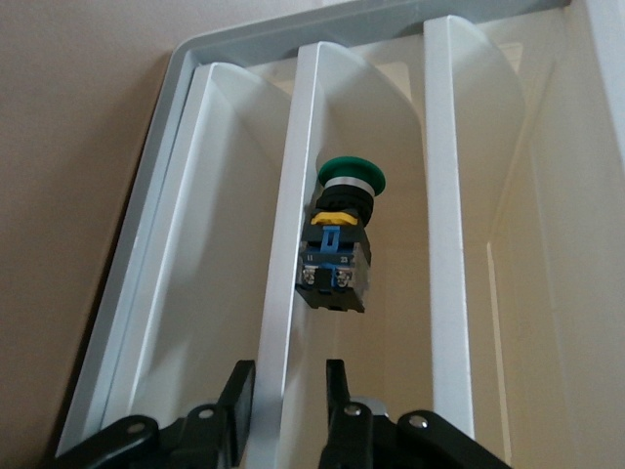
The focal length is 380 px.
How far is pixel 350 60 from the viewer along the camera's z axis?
21.1 centimetres

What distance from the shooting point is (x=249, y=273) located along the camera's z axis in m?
0.253

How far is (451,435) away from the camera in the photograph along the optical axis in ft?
0.333

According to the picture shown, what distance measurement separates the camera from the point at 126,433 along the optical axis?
0.347 feet

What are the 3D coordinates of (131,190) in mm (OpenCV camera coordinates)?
(-95, -25, 195)

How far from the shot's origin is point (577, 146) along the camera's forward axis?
0.578 ft

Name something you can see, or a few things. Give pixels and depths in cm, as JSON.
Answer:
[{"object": "green-capped button", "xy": [340, 244], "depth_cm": 18.0}]

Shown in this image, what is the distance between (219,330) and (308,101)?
13.7 cm

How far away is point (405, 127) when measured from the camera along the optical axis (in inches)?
10.10

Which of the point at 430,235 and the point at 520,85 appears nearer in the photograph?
the point at 430,235

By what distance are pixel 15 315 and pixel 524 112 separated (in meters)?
0.286

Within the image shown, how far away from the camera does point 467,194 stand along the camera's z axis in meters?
0.343

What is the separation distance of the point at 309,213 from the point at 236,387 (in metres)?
0.090

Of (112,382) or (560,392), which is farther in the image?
(560,392)

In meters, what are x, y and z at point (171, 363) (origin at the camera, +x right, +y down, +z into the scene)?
(-0.069, 0.060, 0.181)

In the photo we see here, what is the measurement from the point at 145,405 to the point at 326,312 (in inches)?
4.07

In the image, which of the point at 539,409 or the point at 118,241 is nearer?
the point at 118,241

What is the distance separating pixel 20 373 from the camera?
0.464 ft
